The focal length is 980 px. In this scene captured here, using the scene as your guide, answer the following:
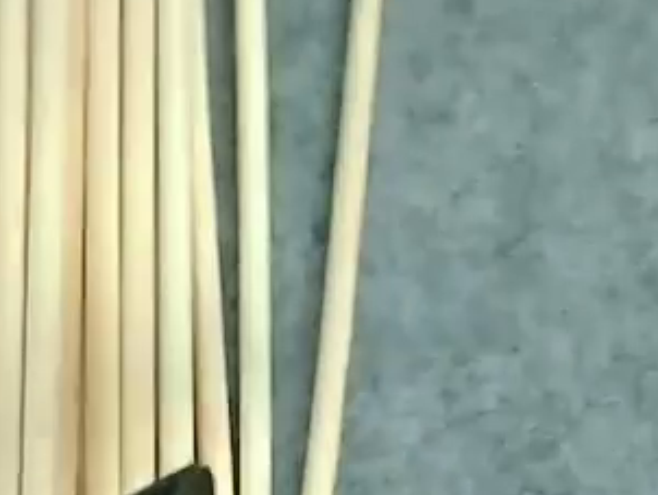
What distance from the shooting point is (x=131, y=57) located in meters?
0.184

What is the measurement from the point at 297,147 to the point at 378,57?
2.5cm

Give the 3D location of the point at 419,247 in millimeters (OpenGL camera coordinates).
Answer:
(18, 0, -193)

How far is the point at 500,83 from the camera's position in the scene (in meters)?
0.200

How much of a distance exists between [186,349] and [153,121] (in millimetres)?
43

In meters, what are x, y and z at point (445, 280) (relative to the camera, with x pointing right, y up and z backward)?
(0.023, -0.006, -0.194)

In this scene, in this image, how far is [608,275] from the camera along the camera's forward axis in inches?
7.90

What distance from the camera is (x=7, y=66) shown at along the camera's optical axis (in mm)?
175

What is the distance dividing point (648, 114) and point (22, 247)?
127mm

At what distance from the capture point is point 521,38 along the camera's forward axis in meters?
0.202

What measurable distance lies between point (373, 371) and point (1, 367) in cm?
6.9

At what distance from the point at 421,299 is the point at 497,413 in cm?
2.7

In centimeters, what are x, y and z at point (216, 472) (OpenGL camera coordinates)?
(-2.1, -4.1, -17.9)

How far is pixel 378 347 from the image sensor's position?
18.9 centimetres

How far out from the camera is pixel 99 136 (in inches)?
7.09

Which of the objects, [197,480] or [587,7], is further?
[587,7]

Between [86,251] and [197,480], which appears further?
[86,251]

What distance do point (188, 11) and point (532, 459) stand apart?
0.357 ft

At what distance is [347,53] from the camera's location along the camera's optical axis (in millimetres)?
193

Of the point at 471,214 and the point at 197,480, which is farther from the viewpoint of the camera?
the point at 471,214

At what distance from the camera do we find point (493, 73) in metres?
0.200
